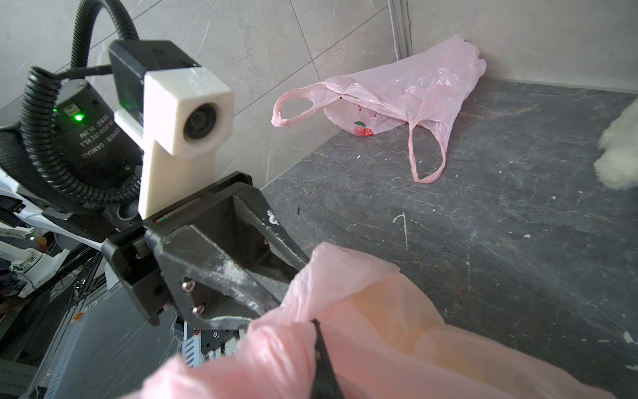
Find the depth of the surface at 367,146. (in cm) I'd say 55.4 centimetres.
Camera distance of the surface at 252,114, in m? About 0.622 metres from the camera.
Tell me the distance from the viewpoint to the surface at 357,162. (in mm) 533 millimetres.
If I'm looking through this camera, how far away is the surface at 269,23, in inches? That's 21.3 inches.
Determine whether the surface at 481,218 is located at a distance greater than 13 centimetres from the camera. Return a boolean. True
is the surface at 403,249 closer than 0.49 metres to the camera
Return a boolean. True
